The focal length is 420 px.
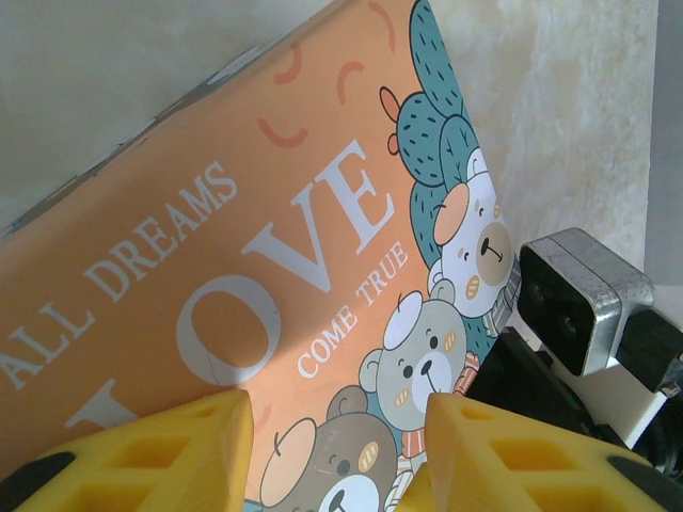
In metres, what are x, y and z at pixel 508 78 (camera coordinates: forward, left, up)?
(0.273, -0.114, 0.119)

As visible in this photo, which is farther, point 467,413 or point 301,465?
point 301,465

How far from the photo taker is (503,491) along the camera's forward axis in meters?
0.056

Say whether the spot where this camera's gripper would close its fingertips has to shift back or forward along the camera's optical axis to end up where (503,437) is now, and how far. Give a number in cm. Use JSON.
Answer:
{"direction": "back", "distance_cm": 2.3}

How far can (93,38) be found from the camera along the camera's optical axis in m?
0.126

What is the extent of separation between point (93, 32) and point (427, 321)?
5.33 inches

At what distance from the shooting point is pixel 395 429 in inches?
5.10

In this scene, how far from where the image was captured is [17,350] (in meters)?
0.065

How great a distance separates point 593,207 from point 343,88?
1.284 ft

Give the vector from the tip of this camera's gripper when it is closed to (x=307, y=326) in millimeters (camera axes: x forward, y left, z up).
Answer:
(9, 7, 18)

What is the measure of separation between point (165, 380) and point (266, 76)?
6.4 cm

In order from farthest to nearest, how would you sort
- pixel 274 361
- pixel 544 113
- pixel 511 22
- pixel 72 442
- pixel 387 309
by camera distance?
pixel 544 113, pixel 511 22, pixel 387 309, pixel 274 361, pixel 72 442

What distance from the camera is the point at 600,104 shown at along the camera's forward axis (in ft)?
1.228

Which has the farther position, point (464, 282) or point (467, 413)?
point (464, 282)

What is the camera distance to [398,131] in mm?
112

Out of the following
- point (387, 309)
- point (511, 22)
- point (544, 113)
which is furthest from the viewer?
point (544, 113)

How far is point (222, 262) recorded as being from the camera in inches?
3.34

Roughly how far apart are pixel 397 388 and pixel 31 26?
0.148m

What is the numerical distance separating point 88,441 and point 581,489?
75 mm

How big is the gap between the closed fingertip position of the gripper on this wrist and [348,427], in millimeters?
26

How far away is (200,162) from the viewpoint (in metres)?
0.079

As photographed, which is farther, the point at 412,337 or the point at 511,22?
the point at 511,22

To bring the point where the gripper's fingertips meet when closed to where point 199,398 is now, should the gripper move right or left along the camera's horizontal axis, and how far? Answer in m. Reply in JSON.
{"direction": "left", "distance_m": 0.028}

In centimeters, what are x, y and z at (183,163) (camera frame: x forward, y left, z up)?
(7.7, 2.8, 1.8)

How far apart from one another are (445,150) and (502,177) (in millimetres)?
179

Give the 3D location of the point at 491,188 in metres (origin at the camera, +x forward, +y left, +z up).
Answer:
(0.146, -0.055, 0.025)

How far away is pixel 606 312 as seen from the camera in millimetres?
133
